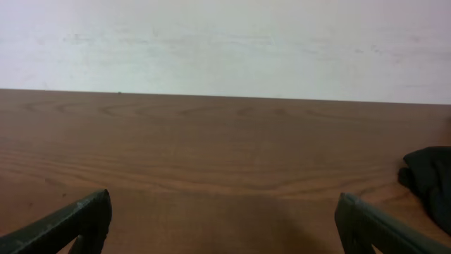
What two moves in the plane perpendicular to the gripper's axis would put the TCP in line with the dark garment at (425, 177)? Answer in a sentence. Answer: The gripper should go 0.28 metres to the right and 0.12 metres down.
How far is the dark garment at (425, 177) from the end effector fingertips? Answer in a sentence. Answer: I estimate 0.36 metres.
